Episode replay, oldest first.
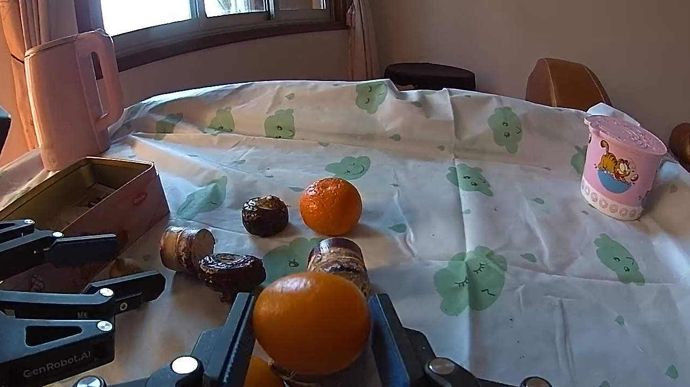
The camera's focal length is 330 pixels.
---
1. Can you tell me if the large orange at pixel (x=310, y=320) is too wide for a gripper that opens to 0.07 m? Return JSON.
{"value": false}
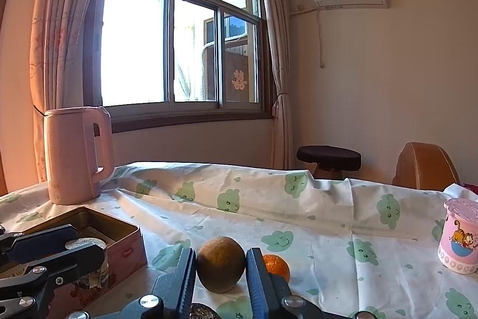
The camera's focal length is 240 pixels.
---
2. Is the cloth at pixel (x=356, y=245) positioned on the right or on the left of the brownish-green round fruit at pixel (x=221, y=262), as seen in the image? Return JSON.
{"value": "right"}
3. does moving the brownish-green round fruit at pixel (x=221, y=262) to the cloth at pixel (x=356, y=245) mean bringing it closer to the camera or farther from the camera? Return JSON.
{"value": "farther"}
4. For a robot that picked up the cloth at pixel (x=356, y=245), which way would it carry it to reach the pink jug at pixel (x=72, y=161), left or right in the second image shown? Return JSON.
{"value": "left"}
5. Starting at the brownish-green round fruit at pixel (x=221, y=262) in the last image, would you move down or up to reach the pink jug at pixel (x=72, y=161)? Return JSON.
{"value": "up"}
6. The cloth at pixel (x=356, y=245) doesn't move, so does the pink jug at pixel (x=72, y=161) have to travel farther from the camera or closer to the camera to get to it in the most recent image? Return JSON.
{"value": "closer"}
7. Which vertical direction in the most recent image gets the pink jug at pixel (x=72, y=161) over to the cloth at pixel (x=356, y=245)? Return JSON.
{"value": "down"}
